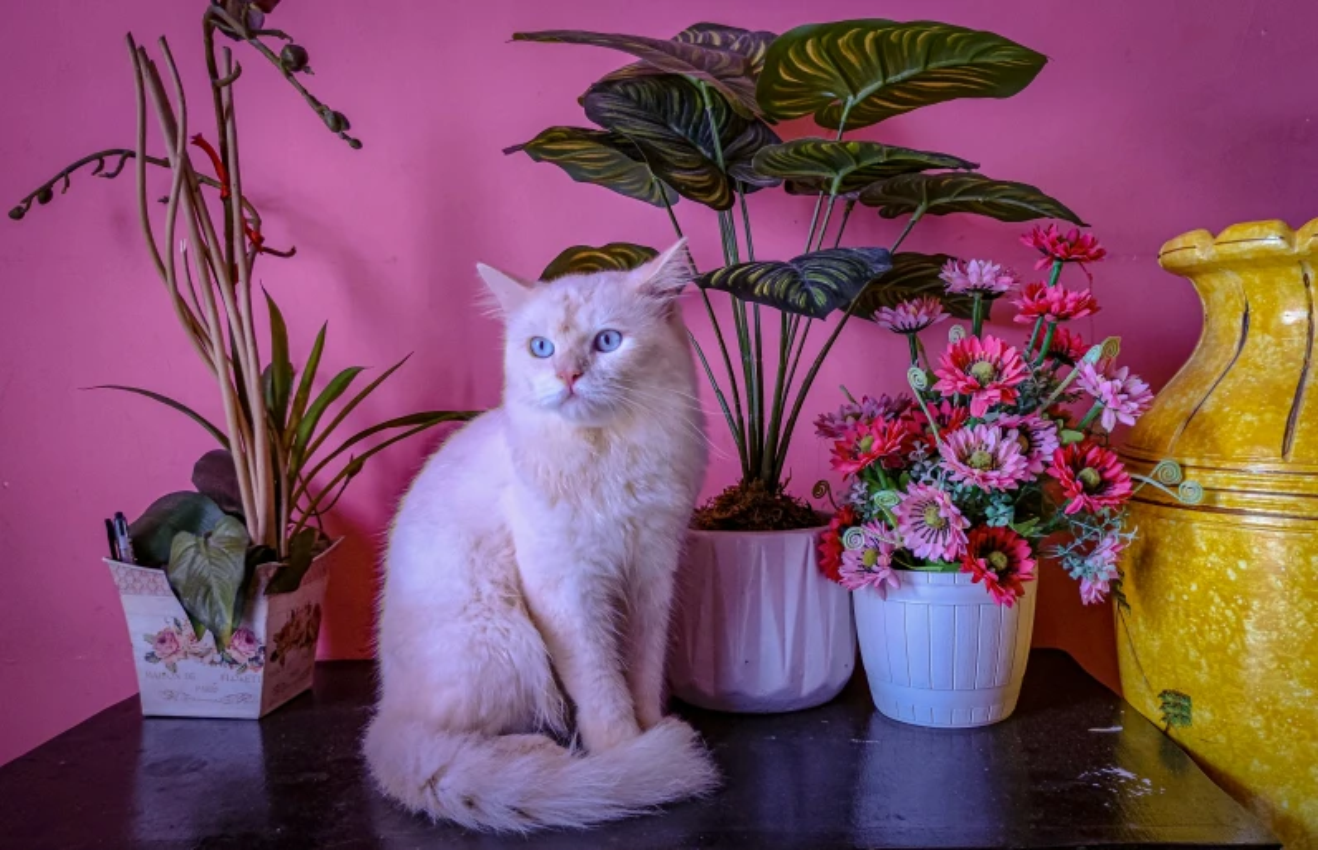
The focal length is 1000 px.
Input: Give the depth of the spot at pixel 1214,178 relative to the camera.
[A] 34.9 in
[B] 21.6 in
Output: A
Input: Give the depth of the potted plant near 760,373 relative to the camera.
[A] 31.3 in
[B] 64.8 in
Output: A
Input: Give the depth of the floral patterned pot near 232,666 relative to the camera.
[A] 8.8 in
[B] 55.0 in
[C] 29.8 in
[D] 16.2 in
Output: C
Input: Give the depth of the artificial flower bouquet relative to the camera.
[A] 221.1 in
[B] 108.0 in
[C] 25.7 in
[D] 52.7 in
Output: C
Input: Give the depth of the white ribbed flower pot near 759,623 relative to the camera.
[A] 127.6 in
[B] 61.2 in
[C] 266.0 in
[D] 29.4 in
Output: D
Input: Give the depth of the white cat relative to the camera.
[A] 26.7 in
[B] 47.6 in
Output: A
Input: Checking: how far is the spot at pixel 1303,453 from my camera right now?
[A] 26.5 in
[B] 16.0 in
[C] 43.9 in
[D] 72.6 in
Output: A
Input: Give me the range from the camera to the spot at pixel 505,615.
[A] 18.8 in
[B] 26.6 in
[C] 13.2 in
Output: B
